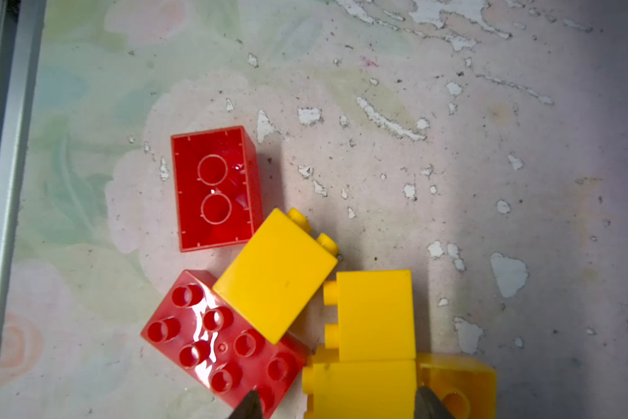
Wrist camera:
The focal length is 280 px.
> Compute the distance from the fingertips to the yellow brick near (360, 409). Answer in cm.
1.8 centimetres
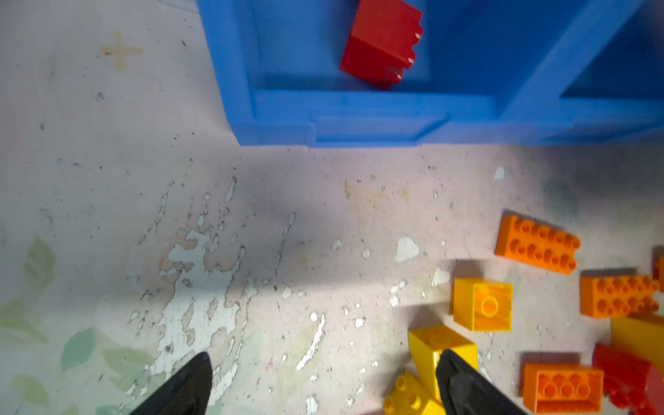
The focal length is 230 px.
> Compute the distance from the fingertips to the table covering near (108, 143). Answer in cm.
17.6 centimetres
